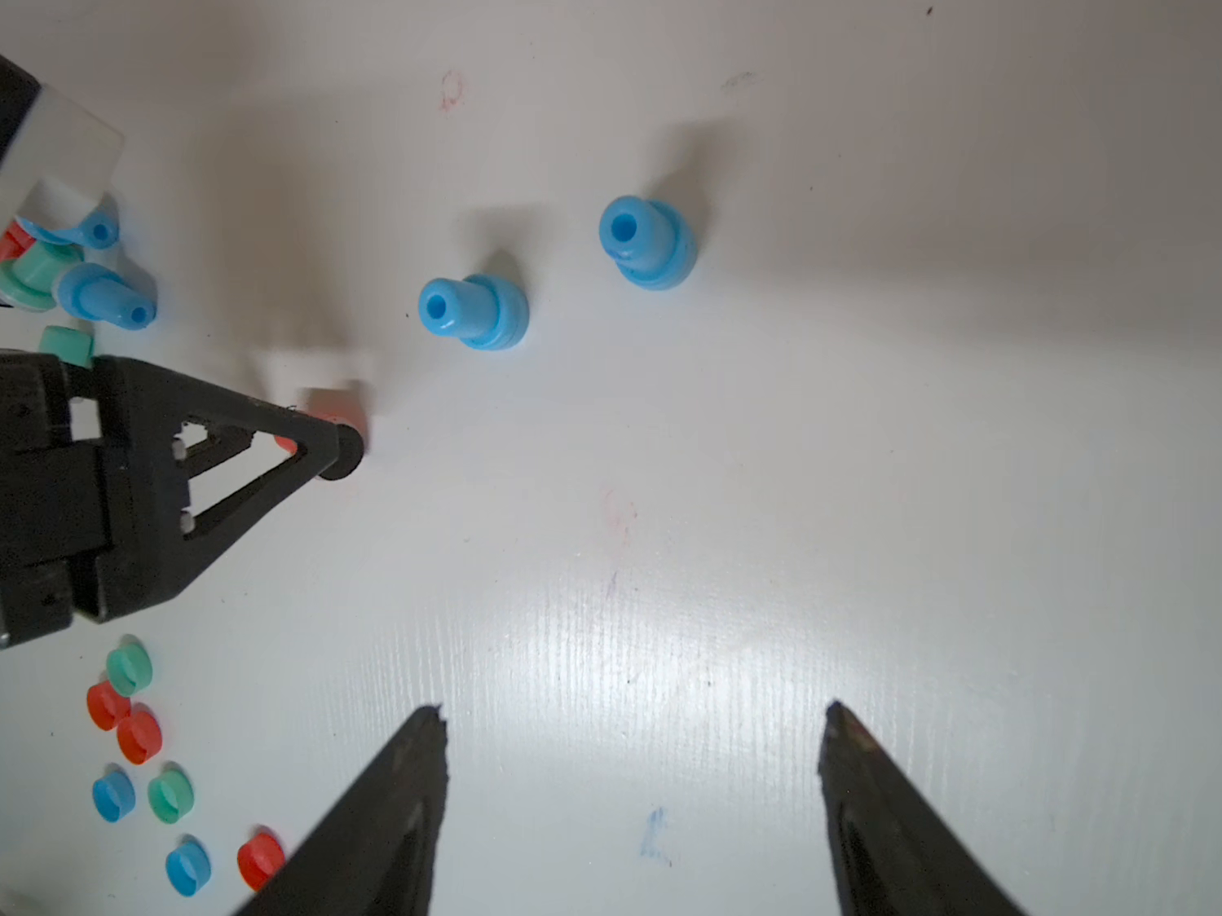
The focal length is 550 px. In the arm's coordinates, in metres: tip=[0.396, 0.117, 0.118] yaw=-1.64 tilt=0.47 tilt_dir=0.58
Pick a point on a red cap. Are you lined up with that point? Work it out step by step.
Red cap: pixel (106, 706)
Going straight down, the gripper lands at: (723, 555)
Gap right in the image ≈ -0.359 m
Gap up in the image ≈ -0.121 m
Image right, in the arm's axes = (cos(yaw), sin(yaw)) = (cos(-1.64), sin(-1.64)) = (-0.069, -0.998)
Image up, in the arm's axes = (-sin(yaw), cos(yaw)) = (0.998, -0.069)
Move = gap right × image right + gap up × image up = -0.359 × (-0.069, -0.998) + (-0.121) × (0.998, -0.069) = (-0.096, 0.367) m
Target = tip + move = (0.396, 0.117) + (-0.096, 0.367) = (0.300, 0.484) m
Distance to move = √((-0.096)² + 0.367²) = 0.379 m
Lined up (within 0.02 m)? 0.379 ≥ 0.02, so no
